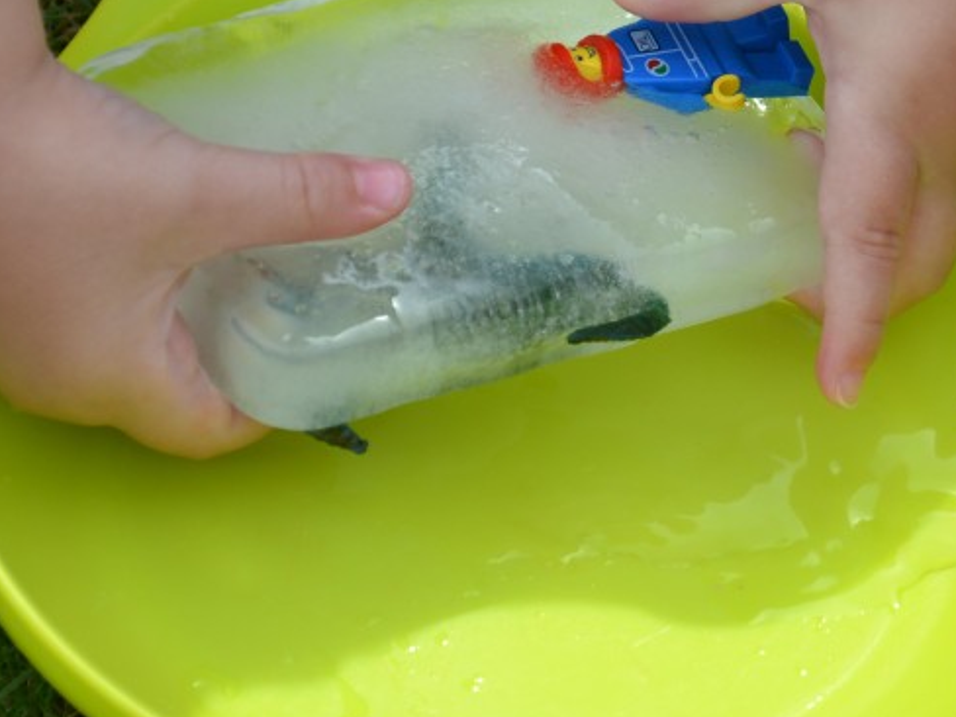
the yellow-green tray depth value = 54.1 cm
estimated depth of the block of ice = 51.1 cm
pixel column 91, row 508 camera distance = 52.3 cm
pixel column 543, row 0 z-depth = 54.4 cm
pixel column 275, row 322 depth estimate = 49.5 cm
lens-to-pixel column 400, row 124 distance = 51.7 cm
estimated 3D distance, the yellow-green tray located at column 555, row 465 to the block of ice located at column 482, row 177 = 5.9 cm
